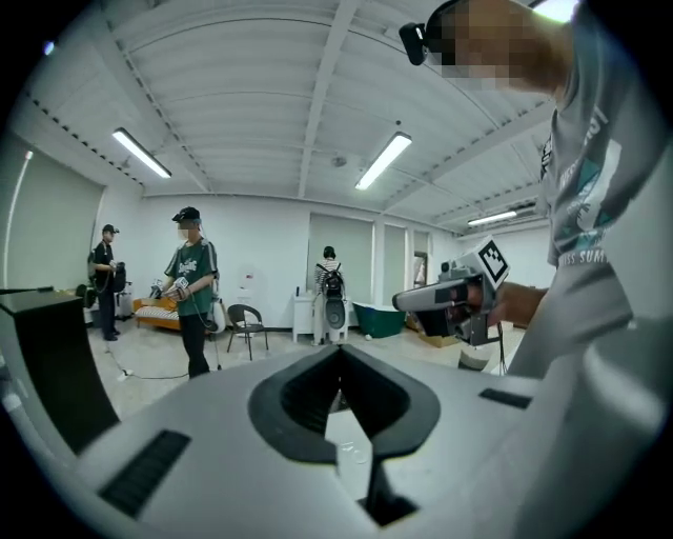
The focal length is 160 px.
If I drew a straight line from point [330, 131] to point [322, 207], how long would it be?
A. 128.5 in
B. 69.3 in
B.
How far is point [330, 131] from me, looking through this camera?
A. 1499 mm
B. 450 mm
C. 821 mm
A.
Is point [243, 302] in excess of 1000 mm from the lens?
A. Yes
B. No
A.
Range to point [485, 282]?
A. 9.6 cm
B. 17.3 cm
B.
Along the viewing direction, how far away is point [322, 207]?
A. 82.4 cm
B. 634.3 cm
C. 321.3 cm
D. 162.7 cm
C.
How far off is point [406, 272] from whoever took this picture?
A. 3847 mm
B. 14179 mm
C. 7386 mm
A.
